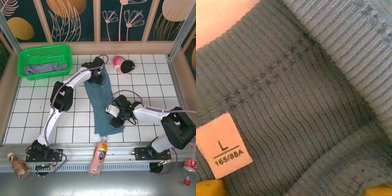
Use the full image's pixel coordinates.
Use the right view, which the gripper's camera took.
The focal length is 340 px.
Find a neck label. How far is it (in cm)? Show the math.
Pixel: (223, 145)
Opposite edges: (209, 122), (234, 171)
Size in the image = √((234 − 209)² + (171 − 122)²) = 55 px
Real size ≈ 1.4 cm
Distance = focal length × real size ÷ size in the image = 340 × 1.4 ÷ 55 = 8.7 cm
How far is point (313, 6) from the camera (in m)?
0.083
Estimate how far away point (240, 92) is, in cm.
8.6
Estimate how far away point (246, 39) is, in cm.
8.8
